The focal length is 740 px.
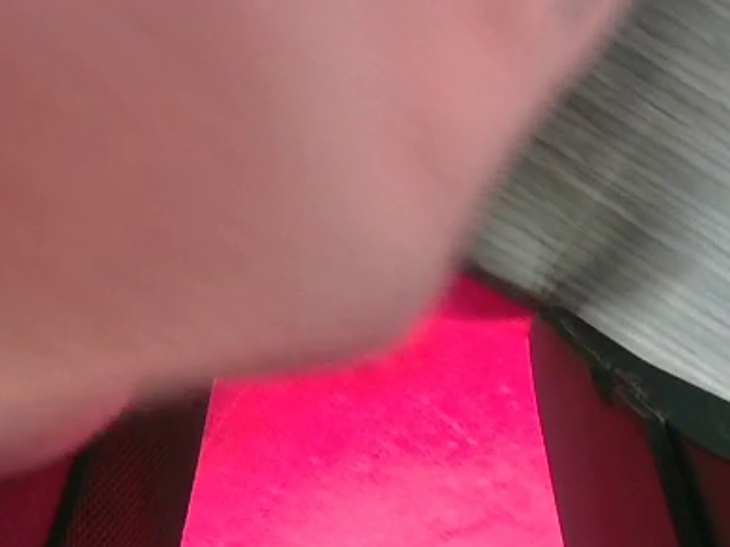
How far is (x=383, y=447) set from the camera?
186 millimetres

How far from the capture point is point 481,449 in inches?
6.97

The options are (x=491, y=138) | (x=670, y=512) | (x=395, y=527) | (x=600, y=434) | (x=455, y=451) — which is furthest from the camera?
(x=395, y=527)

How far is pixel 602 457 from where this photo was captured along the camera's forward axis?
0.345 feet

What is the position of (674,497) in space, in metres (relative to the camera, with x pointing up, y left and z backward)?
(-0.024, -0.034, -0.080)

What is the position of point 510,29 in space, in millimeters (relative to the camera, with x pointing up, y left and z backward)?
(41, -24, -121)

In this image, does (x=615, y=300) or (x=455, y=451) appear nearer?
(x=615, y=300)

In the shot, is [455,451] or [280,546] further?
[280,546]

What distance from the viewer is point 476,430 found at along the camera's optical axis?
0.174 m

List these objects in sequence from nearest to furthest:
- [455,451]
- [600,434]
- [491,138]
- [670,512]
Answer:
1. [670,512]
2. [600,434]
3. [491,138]
4. [455,451]

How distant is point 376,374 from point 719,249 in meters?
0.079

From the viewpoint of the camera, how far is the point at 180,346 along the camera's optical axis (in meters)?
0.134

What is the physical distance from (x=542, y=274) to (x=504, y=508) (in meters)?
0.070

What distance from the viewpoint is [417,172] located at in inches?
5.41

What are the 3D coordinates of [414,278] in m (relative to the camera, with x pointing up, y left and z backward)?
(-0.001, -0.010, -0.151)

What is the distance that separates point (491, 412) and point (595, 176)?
0.207 feet

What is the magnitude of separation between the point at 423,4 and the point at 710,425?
0.256 ft

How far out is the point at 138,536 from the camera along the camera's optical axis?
0.105m

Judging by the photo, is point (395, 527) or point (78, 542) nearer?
point (78, 542)

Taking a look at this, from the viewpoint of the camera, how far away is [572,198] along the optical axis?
0.136m

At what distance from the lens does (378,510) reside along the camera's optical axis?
19.9 cm

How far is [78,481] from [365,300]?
0.255 feet

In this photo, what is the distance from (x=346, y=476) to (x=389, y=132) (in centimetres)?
10.0
